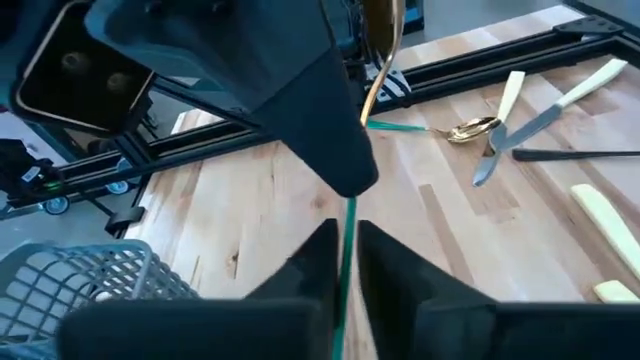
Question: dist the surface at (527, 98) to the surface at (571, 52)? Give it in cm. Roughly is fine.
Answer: 10 centimeters.

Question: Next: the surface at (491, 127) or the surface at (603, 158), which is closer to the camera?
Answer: The surface at (603, 158).

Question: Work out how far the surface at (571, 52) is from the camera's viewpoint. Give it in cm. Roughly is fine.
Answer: 44 centimeters.

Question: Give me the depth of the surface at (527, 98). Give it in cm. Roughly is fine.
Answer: 42 centimeters.

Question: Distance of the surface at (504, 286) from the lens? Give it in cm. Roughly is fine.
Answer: 27 centimeters.

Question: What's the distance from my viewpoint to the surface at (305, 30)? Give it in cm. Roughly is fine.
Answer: 8 centimeters.

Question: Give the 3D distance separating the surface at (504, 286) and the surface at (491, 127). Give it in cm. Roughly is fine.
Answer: 21 centimeters.

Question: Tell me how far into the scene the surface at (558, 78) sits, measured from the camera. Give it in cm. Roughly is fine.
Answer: 43 centimeters.

